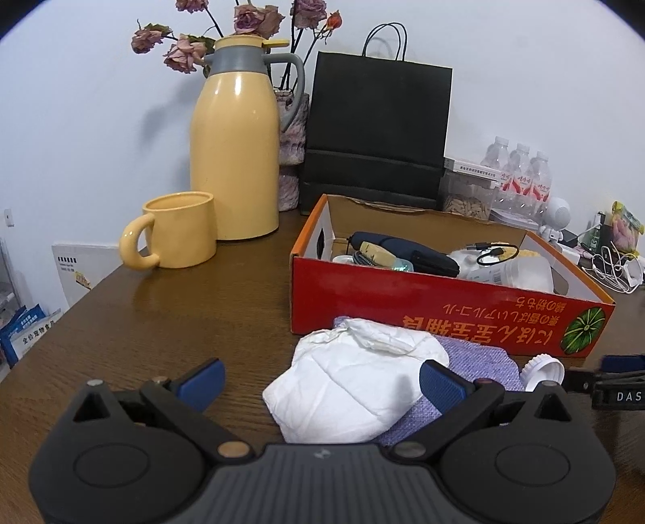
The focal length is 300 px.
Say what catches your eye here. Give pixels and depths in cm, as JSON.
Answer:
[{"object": "red cardboard box", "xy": [443, 310], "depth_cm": 21.9}, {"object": "white jar lid", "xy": [542, 369], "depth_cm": 17.7}, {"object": "purple cloth pouch", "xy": [476, 362], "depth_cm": 19.6}, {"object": "yellow thermos", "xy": [234, 153], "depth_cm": 36.4}, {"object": "crumpled white tissue", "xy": [355, 387], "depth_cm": 17.2}, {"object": "black paper bag", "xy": [379, 129], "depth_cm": 48.1}]

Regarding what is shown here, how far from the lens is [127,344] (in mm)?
218

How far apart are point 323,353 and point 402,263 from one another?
13.4cm

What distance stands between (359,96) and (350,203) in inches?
9.26

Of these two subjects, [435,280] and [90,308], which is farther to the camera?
[90,308]

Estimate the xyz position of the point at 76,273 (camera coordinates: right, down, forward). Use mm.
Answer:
(-896, -64, 814)

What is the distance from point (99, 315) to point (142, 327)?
65 mm

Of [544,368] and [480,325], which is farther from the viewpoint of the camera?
[480,325]

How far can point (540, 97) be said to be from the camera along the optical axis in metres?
0.47

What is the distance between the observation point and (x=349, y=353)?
7.36 inches

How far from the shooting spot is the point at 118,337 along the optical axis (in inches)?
8.79

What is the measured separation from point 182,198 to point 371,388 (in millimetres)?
357

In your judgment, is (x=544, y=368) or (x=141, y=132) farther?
(x=141, y=132)

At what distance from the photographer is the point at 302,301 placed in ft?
0.76

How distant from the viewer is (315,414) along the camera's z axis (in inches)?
6.34

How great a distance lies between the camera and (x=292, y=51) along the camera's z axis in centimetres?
39.0

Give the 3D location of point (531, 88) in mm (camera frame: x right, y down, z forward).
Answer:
(499, -484, 460)

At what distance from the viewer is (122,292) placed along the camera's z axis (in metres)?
0.29
